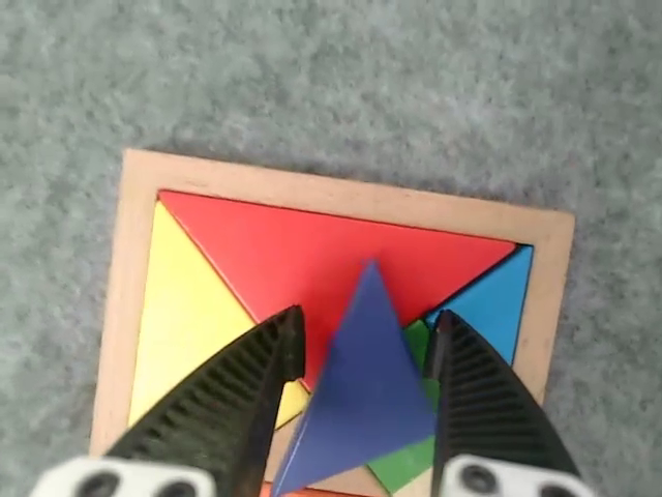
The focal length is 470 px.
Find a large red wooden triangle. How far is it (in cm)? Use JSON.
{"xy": [281, 258], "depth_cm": 13.2}
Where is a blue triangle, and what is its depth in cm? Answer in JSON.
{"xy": [368, 390], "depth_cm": 12.9}
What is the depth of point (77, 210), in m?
0.135
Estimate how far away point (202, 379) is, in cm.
9.6
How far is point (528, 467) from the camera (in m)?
0.078
